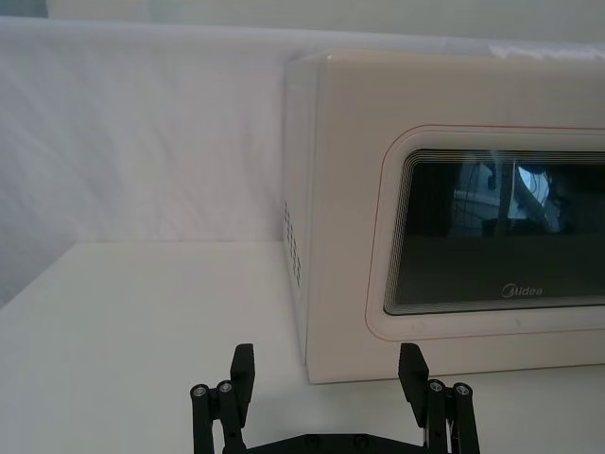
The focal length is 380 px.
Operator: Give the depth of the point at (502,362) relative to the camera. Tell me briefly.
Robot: Roughly 31.1 centimeters from the viewpoint.
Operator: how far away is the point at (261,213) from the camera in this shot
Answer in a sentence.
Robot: The depth is 57.2 centimeters.
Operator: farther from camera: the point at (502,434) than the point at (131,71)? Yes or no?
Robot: no
